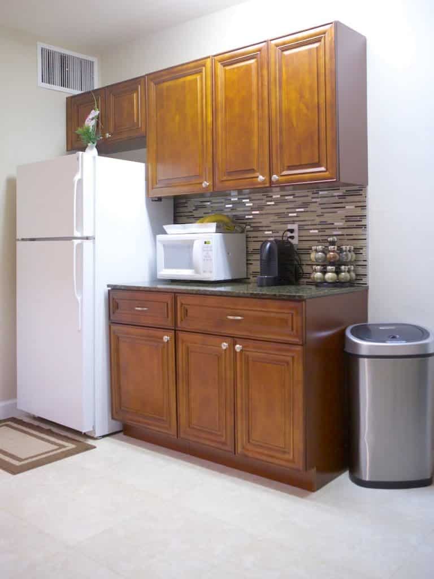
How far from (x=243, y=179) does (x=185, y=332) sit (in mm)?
851

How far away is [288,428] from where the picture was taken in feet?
8.55

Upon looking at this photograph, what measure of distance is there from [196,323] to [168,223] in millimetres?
1064

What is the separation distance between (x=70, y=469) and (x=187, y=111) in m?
2.02

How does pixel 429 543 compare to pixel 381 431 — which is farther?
pixel 381 431

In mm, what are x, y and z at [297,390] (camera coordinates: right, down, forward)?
(350, 438, 2564)

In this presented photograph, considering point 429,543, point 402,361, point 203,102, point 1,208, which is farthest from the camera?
point 1,208

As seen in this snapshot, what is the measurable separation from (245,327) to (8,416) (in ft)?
6.57

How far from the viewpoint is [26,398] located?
3.75 m

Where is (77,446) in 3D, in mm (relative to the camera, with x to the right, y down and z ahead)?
(-769, 866, 3262)

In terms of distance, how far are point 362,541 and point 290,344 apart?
0.83 metres

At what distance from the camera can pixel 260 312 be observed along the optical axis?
2.68m

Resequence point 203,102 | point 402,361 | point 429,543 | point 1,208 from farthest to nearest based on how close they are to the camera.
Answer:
point 1,208 → point 203,102 → point 402,361 → point 429,543

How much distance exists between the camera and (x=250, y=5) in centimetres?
343

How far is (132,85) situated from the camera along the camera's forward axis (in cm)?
367

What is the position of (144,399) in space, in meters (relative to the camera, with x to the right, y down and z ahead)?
(-0.40, 0.60, 3.24)

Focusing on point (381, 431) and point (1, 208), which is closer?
point (381, 431)

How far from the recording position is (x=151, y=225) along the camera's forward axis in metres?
3.67

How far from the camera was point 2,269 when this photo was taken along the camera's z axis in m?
3.88

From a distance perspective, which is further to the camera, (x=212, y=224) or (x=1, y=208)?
(x=1, y=208)

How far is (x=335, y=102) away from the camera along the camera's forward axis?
275 centimetres

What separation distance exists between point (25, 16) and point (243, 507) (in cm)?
308

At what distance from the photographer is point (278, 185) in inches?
117
